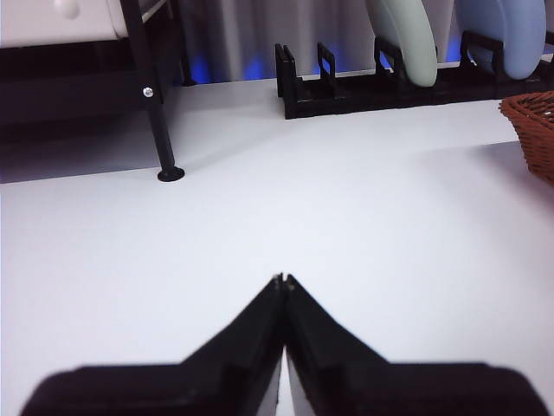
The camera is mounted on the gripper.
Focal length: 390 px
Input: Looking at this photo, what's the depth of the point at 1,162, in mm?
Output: Roughly 483 mm
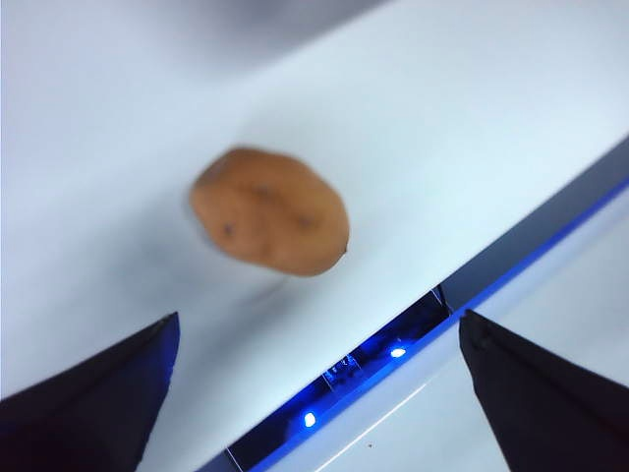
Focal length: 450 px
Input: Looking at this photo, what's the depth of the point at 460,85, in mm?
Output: Roughly 326 mm
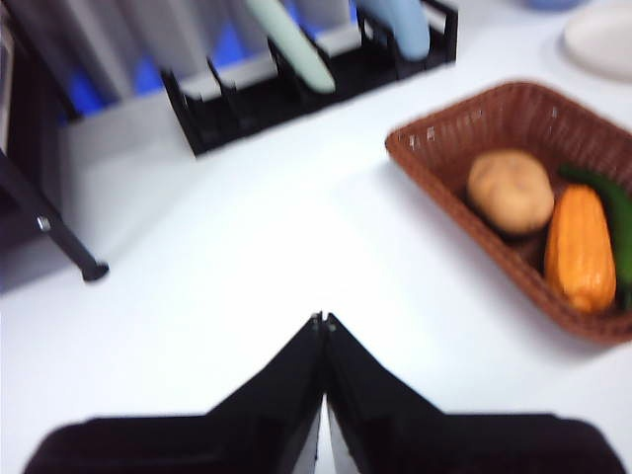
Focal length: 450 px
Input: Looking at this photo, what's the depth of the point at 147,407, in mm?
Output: Roughly 384 mm
